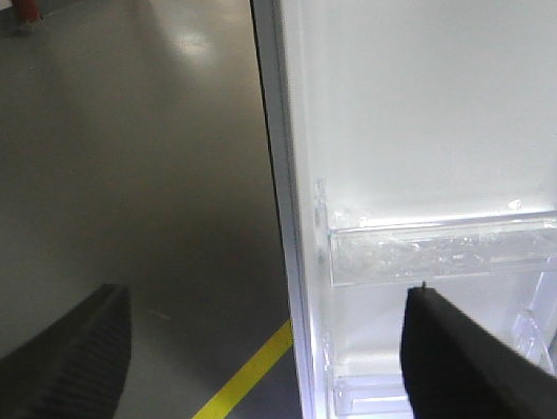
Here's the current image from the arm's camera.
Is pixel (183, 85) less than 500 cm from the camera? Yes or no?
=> Yes
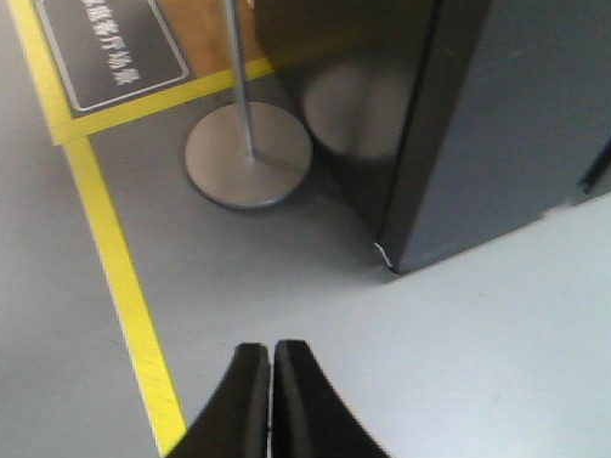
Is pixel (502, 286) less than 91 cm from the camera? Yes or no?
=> No
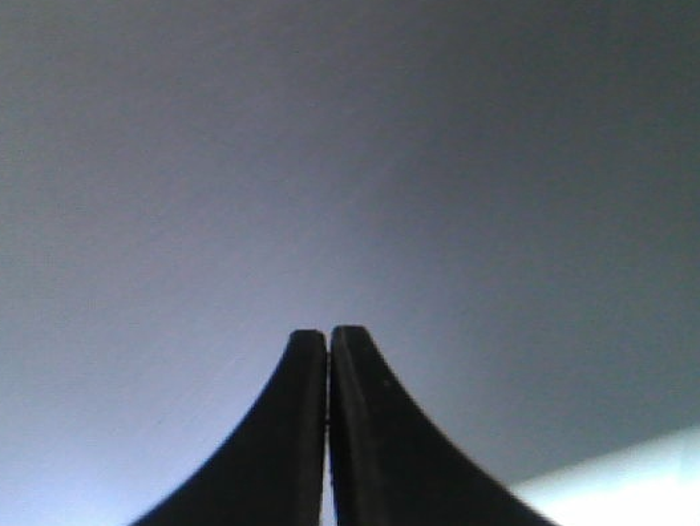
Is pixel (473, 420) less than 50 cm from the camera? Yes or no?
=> Yes
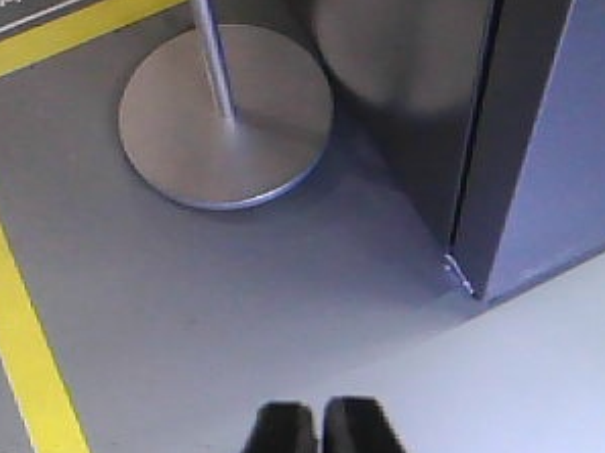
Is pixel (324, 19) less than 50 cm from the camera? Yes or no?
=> No
